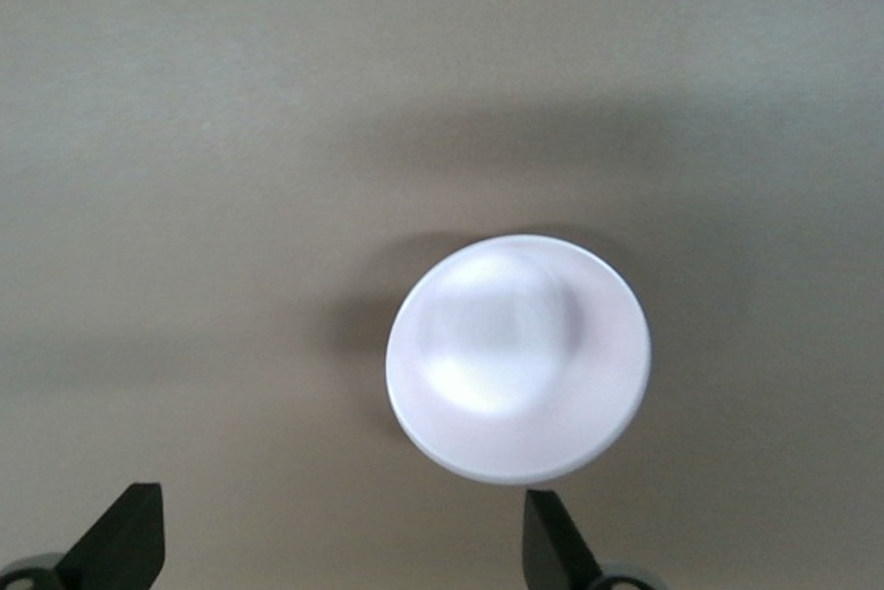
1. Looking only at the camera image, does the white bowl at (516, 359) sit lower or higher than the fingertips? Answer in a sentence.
The white bowl at (516, 359) is higher in the camera image.
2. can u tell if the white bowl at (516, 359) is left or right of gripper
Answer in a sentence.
To grasp the white bowl at (516, 359), the jaws have to slide right.
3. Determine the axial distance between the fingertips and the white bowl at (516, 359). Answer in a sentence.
Depth-wise, along the approach, the white bowl at (516, 359) lies in front of the fingers by 6.2in.
